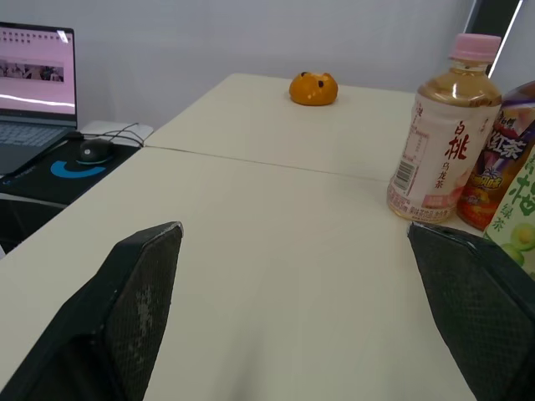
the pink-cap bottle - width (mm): 61
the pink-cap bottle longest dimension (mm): 152
